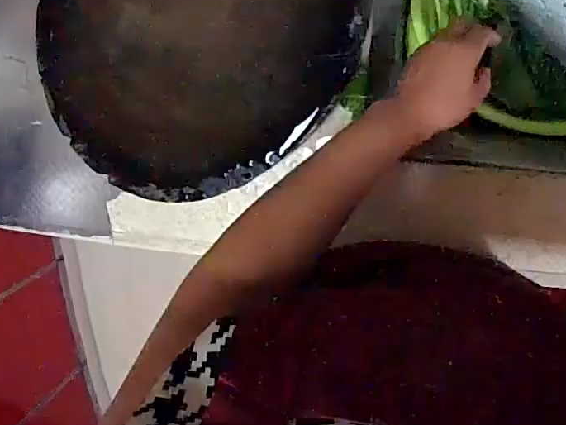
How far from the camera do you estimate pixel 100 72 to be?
19.80 inches

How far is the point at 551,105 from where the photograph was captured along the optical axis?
1.599ft

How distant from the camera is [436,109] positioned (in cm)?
38.4

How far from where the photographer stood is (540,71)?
48.5 cm

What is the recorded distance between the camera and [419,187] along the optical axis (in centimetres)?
45.8

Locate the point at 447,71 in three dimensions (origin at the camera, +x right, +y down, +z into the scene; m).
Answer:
(0.132, -0.119, 0.395)

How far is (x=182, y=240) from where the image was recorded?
56.1 cm

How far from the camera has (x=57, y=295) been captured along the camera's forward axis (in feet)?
4.782

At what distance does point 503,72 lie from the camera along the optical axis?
1.682ft

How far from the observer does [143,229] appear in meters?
0.580
